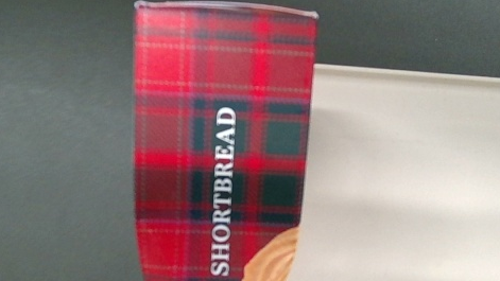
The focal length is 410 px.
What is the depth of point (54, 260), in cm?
28.5
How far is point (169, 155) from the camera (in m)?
0.10
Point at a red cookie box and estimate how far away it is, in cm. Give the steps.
Position in the image: (222, 195)
Edge pixels: (135, 207), (301, 211)
Size in the image = √((301 − 135)² + (211 − 207)²) = 166 px
Actual size ≈ 4.0 cm
Distance = focal length × actual size ÷ size in the image = 410 × 4.0 ÷ 166 = 9.9 cm
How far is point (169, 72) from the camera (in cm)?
9.2
